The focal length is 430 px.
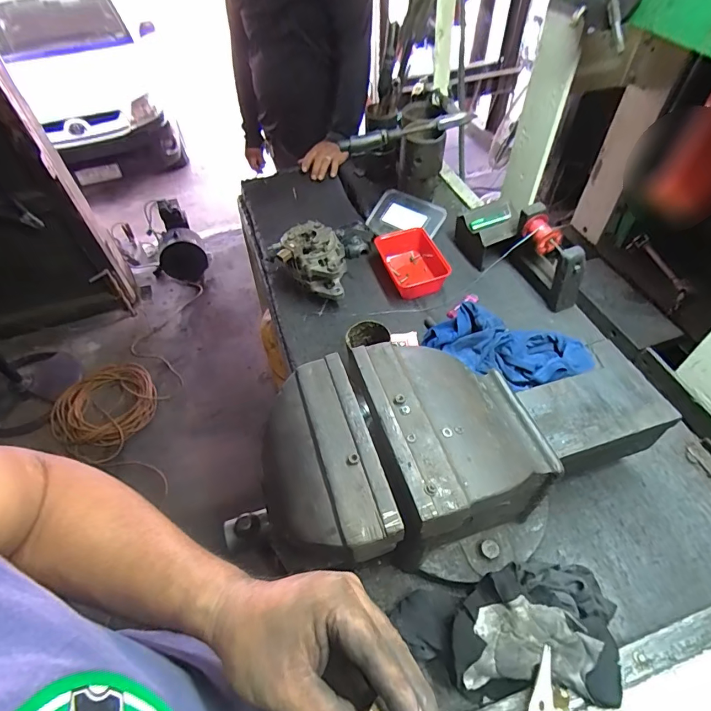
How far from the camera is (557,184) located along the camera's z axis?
2.36 m

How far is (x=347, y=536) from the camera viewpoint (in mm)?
355

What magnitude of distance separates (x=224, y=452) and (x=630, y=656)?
146.6 cm

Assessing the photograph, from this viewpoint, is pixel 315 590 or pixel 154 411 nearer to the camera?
pixel 315 590

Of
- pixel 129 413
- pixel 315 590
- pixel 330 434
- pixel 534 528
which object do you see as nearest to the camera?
pixel 315 590

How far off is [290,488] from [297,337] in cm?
48.8

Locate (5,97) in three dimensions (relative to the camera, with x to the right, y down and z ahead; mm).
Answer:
(-1021, -753, 1260)

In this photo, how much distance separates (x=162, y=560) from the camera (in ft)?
1.07

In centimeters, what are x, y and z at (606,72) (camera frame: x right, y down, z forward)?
(59.8, -67.4, 102.9)

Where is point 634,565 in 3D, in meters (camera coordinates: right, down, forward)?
(0.375, 0.281, 0.580)

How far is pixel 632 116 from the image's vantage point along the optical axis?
1.09 metres

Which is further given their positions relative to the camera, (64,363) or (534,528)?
(64,363)

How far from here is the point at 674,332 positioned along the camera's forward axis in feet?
3.31

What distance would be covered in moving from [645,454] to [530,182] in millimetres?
722

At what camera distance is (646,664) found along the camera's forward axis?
48.9 cm

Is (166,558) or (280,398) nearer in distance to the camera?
(166,558)

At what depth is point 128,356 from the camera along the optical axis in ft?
6.13

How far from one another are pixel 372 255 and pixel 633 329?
657 mm

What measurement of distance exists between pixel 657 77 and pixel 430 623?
1256mm

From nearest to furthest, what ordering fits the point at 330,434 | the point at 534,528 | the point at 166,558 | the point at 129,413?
the point at 166,558
the point at 330,434
the point at 534,528
the point at 129,413

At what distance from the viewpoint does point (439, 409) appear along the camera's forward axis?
43.7 cm

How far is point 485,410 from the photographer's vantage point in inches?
18.28

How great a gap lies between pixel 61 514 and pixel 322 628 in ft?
0.75
